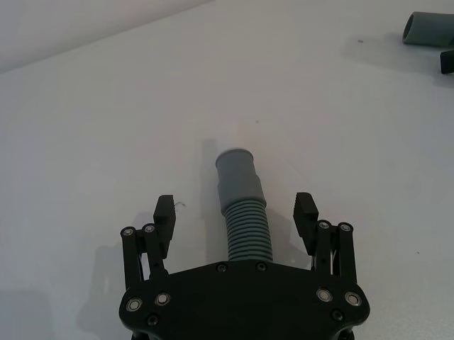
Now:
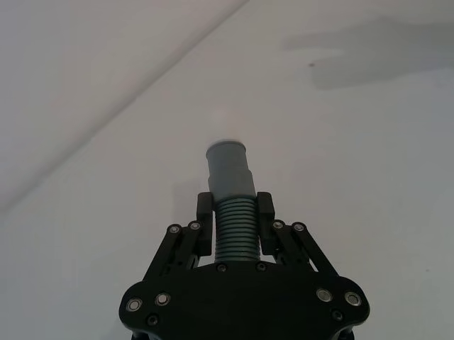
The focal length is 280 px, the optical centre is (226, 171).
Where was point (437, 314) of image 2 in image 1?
[419, 297]
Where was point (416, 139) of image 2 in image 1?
[451, 143]
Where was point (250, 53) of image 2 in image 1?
[312, 14]
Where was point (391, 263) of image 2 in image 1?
[390, 238]
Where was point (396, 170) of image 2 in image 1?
[423, 161]
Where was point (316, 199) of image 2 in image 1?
[335, 157]
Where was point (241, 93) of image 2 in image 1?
[291, 44]
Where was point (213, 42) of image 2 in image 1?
out of view
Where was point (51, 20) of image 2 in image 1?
out of view
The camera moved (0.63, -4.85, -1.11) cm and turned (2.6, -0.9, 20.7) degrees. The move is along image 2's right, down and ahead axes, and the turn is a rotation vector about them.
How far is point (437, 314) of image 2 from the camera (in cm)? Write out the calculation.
Match in image 1: (419, 297)
Lens distortion: small
Without the rotation = (419, 297) rotated by (-2.6, 0.9, -20.7) degrees = (464, 234)
Disparity in y = 234 - 314 = -80 px
Pixels from centre = 234 - 171 = 63 px
Depth = (focal length * move down - pixels from centre * move ahead) / disparity = (280 * (-4.85) - 63 * (-1.11)) / (-80) = (-1358 - (-69.93)) / (-80) = -1288.07 / (-80) = 16.1 cm
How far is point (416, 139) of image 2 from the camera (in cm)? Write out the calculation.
Match in image 1: (451, 143)
Lens distortion: small
Without the rotation = (451, 143) rotated by (-2.6, 0.9, -20.7) degrees = (434, 77)
Disparity in y = 77 - 139 = -62 px
Pixels from centre = 77 - 171 = -94 px
Depth = (focal length * move down - pixels from centre * move ahead) / disparity = (280 * (-4.85) - (-94) * (-1.11)) / (-62) = (-1358 - 104.34) / (-62) = -1462.34 / (-62) = 23.6 cm
